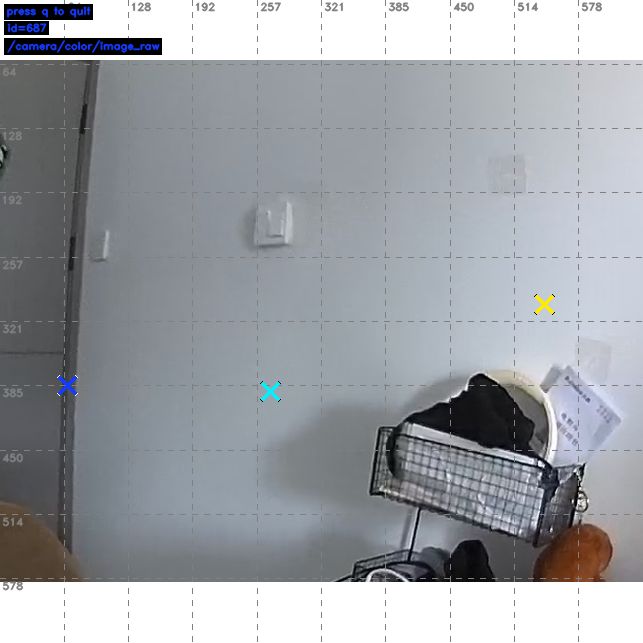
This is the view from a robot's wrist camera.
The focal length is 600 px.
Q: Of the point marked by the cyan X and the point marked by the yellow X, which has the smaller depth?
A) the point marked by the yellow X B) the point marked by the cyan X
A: A
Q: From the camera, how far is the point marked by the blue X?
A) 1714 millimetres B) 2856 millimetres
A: A
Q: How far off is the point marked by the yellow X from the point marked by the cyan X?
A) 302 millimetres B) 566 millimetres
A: B
